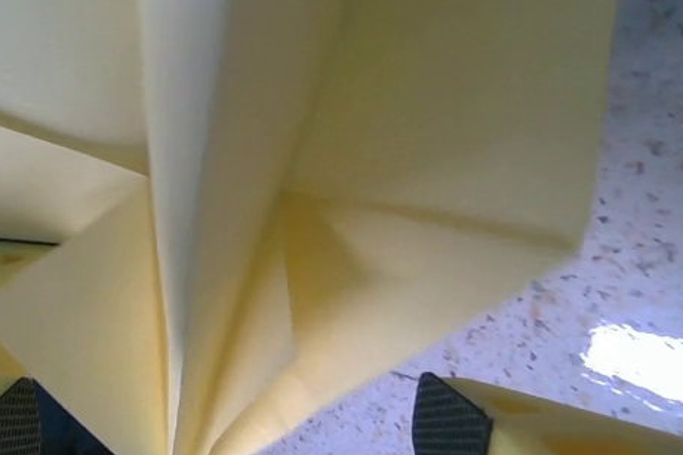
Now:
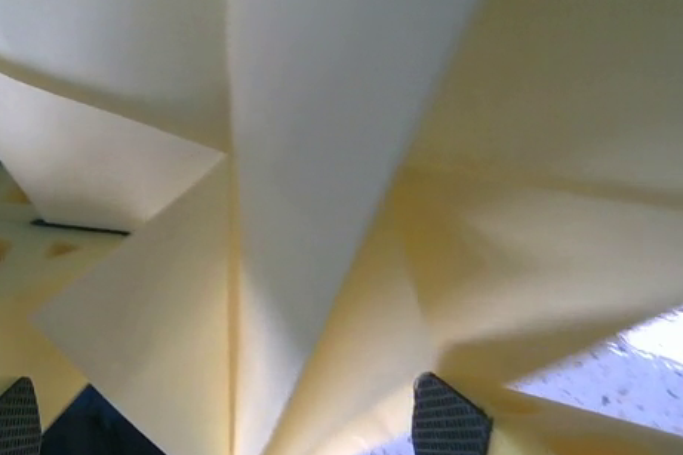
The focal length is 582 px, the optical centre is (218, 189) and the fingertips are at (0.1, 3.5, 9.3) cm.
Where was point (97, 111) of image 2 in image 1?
[38, 142]
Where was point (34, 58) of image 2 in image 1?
out of view
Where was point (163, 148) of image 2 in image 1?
[92, 172]
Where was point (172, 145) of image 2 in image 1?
[100, 169]
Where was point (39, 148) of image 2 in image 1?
out of view
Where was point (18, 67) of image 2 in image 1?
out of view
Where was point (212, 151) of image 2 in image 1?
[133, 174]
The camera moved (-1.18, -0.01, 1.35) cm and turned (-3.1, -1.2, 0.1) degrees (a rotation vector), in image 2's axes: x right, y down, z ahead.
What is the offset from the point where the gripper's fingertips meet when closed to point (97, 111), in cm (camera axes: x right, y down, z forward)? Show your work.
Same point in image 1: (38, 142)
Lens distortion: small
Without the rotation = (38, 142) rotated by (3.1, 1.2, -0.1) degrees = (50, 111)
Disparity in x = 50 - 97 = -47 px
Pixels from centre = 50 - 218 = -168 px
Depth = (focal length * move right - pixels from centre * move ahead) / disparity = (582 * (-1.18) - (-168) * 1.35) / (-47) = (-686.76 - (-226.8)) / (-47) = -459.96 / (-47) = 9.8 cm
Right of the camera = (x - centre x) * depth / focal length = (97 - 218) * 9.8 / 582 = -2.0 cm
Down from the camera = (y - centre y) * depth / focal length = (111 - 189) * 9.8 / 582 = -1.3 cm
From the fingertips = (right, down, depth) - fingertips = (-2.0, -1.3, 9.8) - (0.1, 3.5, 9.3) = (-2.1, -4.8, 0.5) cm
Between the fingers? no
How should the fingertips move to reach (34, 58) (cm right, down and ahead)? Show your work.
Same point in image 1: out of view, so can't triangulate
Estimated depth ~ 8.7 cm
Right of the camera = (x - centre x) * depth / focal length = (34 - 218) * 8.7 / 582 = -2.8 cm
Down from the camera = (y - centre y) * depth / focal length = (58 - 189) * 8.7 / 582 = -2.0 cm
From the fingertips = (right, down, depth) - fingertips = (-2.8, -2.0, 8.7) - (0.1, 3.5, 9.3) = (-2.9, -5.5, -0.6) cm
Between the fingers? no
